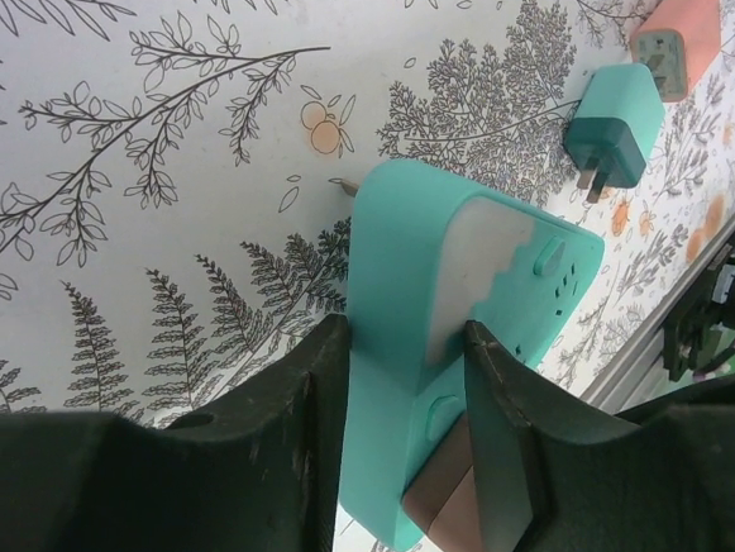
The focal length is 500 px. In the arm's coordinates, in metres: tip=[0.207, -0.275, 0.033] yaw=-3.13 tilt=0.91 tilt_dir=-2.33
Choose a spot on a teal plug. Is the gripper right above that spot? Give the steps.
Teal plug: at (614, 131)
Spot straight below the gripper: (404, 328)
Gap right in the picture ≈ 0.127 m
Gap up in the picture ≈ 0.057 m
Picture right, in the arm's axes = (cos(yaw), sin(yaw)) = (cos(-3.13), sin(-3.13)) = (-1.000, -0.012)
Picture up, in the arm's axes = (-sin(yaw), cos(yaw)) = (0.012, -1.000)
Move = gap right * picture right + gap up * picture up = 0.127 * (-1.000, -0.012) + 0.057 * (0.012, -1.000) = (-0.126, -0.059) m
Goal = tip + move = (0.207, -0.275) + (-0.126, -0.059) = (0.081, -0.334) m
Length of the move = sqrt((-0.126)^2 + (-0.059)^2) = 0.139 m
Lined up (within 0.02 m)? 0.139 >= 0.02, so no
